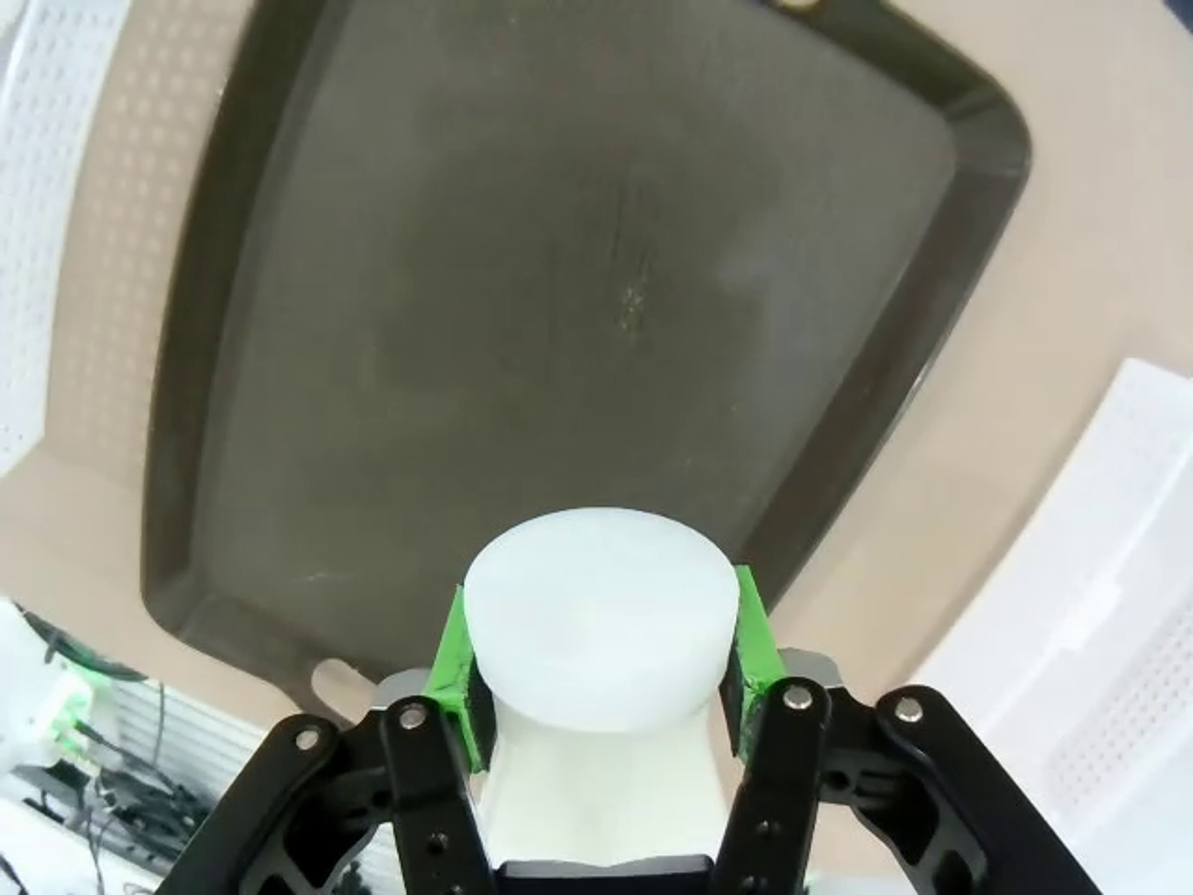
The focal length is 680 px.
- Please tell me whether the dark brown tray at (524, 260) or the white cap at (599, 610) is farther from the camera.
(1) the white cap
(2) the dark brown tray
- (2)
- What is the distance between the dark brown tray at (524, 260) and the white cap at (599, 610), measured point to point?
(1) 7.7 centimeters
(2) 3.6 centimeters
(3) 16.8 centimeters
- (3)
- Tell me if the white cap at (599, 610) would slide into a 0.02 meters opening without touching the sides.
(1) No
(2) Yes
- (1)
